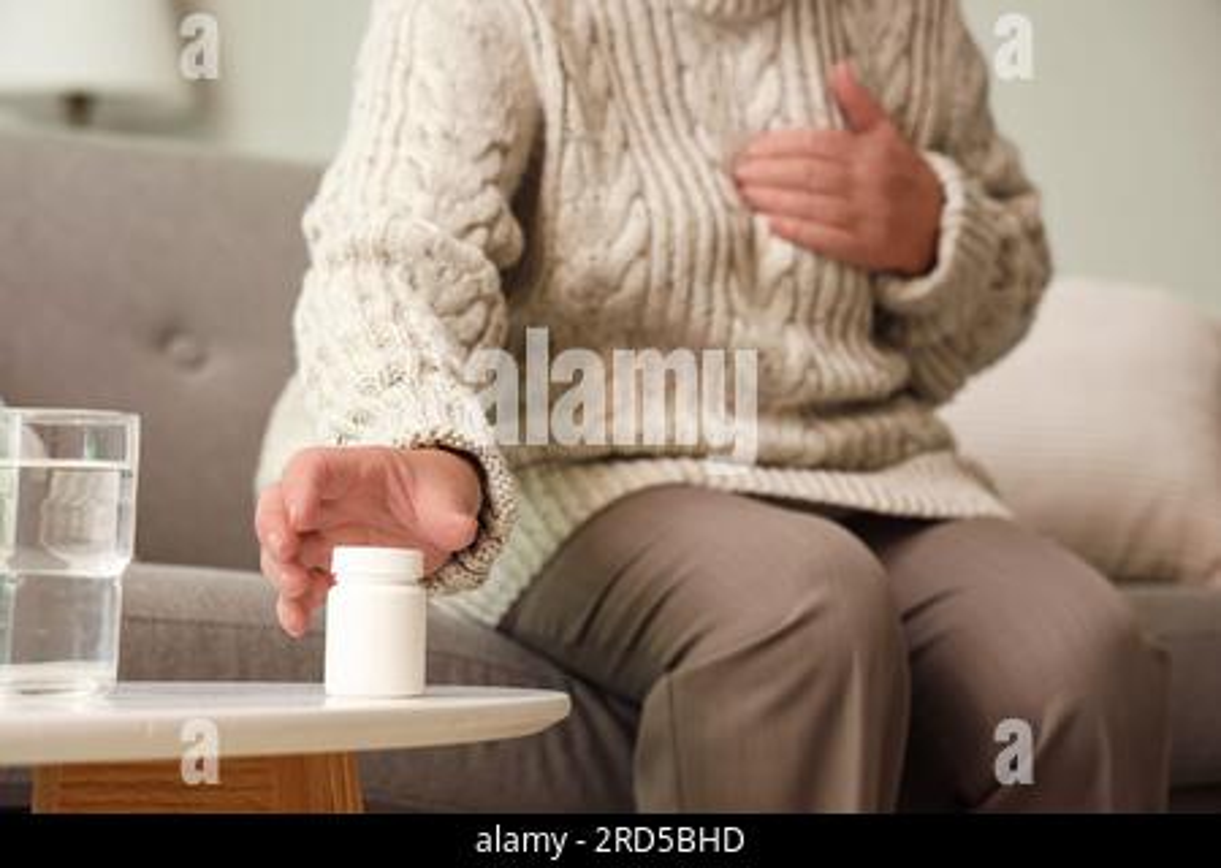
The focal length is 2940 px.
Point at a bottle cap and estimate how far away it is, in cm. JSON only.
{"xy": [375, 562], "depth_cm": 152.7}
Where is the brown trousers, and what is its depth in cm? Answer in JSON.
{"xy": [856, 660], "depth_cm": 188.1}
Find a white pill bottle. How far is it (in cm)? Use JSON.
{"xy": [375, 625], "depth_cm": 152.6}
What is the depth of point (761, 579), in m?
1.92
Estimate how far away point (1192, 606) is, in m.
2.55
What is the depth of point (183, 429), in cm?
271.1
